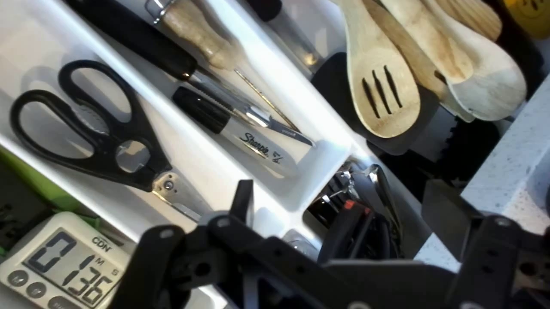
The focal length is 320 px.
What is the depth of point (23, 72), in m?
0.244
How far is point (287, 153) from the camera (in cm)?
31.9
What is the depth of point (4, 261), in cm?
22.4
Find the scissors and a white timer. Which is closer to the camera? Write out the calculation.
Scissors: pixel (153, 178), depth ≈ 26.9 cm
White timer: pixel (63, 266), depth ≈ 24.0 cm
Comparison: 24.0 < 26.9
Answer: white timer
